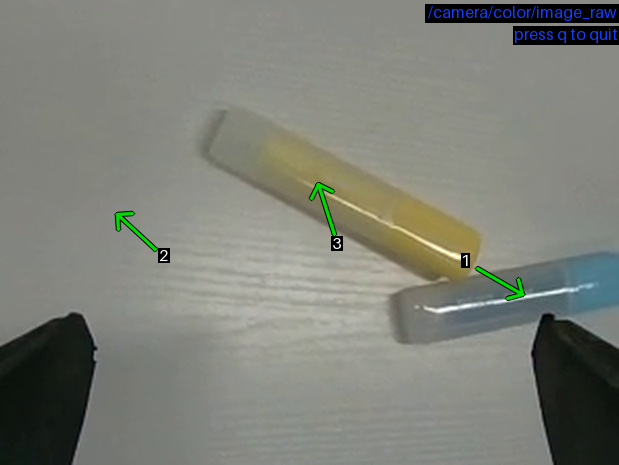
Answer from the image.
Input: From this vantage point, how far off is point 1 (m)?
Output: 0.339 metres
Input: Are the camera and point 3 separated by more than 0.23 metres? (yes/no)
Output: yes
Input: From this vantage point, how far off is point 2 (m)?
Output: 0.304 metres
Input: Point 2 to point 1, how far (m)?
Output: 0.171 metres
